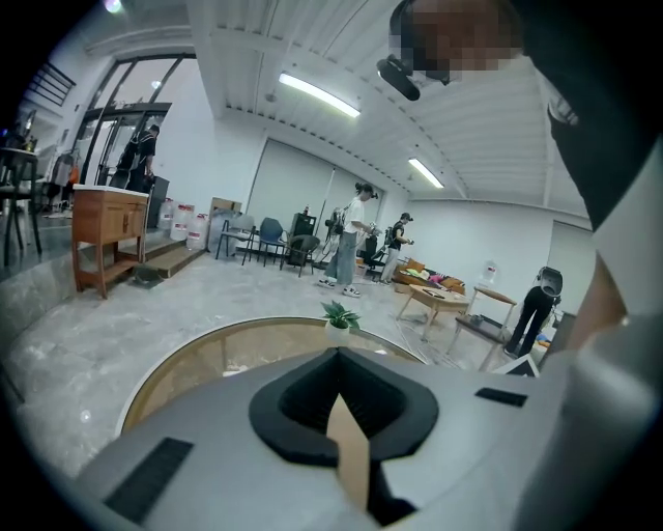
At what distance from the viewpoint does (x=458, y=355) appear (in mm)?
1174

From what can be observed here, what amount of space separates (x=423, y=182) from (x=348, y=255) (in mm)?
3338

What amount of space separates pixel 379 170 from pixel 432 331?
3.977 metres

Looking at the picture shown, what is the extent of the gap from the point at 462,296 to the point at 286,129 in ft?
14.430

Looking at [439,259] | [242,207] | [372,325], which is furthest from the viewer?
[439,259]

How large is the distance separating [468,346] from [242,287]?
262.5 cm

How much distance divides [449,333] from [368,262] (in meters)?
2.880

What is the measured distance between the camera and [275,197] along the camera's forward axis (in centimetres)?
320.4

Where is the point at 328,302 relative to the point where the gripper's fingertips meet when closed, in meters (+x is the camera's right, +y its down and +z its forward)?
(-0.054, 0.360, 1.646)

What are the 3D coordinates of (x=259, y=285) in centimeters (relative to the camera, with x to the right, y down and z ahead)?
(-83.8, 22.3, 168.0)

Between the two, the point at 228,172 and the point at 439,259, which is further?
the point at 439,259

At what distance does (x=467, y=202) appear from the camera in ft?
9.859

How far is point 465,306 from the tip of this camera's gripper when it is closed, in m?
2.056

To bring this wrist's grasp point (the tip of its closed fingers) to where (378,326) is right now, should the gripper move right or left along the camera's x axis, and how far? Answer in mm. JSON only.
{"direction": "right", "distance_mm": 447}

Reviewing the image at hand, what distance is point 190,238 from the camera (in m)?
1.862

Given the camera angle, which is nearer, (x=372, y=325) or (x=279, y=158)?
(x=372, y=325)

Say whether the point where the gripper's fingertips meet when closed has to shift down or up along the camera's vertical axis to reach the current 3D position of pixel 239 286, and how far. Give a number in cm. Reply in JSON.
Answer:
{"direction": "down", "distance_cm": 16.5}

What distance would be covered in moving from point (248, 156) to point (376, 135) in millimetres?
2582

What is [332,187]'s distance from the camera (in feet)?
11.937

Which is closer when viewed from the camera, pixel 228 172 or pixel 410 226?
pixel 228 172

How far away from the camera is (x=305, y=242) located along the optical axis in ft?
9.144

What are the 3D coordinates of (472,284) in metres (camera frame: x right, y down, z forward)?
(3.117, 0.411, 2.783)

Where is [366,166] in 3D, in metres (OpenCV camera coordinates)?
(0.872, -2.619, 3.643)

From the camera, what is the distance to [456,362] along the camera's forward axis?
1.055 m

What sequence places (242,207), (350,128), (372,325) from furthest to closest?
(242,207) → (350,128) → (372,325)

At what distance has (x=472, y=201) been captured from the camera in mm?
2887

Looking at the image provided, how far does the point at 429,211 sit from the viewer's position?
3.911m
